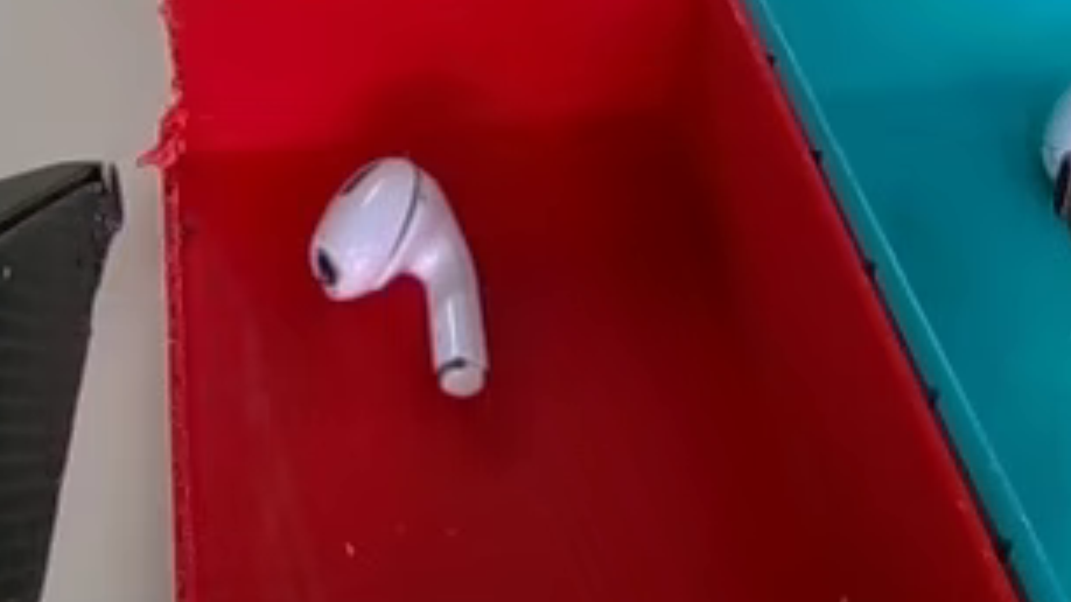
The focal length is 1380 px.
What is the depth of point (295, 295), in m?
0.210
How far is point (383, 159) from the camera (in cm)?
21.3
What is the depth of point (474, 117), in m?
0.222
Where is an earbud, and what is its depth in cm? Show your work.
Location: (390, 225)
Opposite edges: (333, 198), (482, 320)
Size in the image = sqrt((482 - 333)**2 + (320 - 198)**2) = 193 px
Real size ~ 2.9 cm
Depth = focal length * real size / size in the image = 1380 * 2.9 / 193 = 20.7 cm
